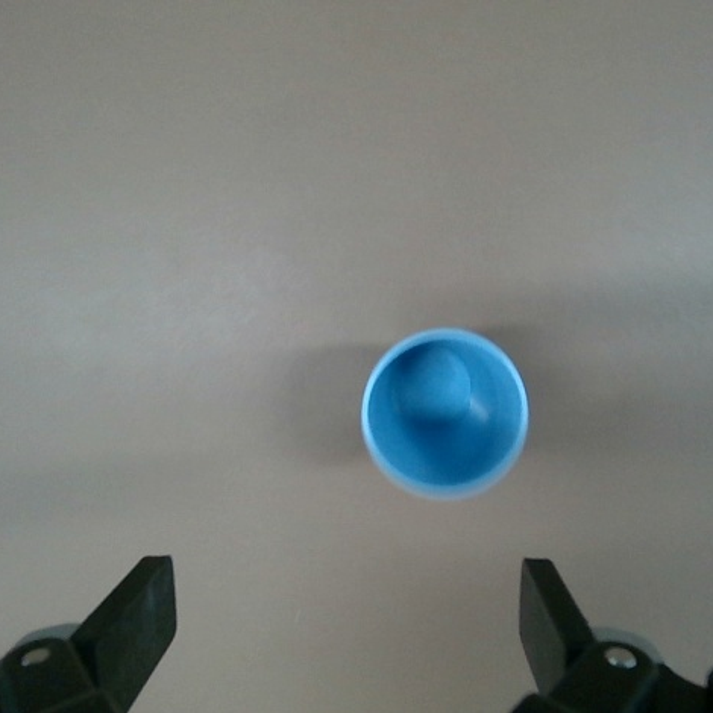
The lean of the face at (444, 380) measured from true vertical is 88 degrees.
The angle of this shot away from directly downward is 5 degrees.
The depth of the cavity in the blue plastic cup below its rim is 10.0 cm.
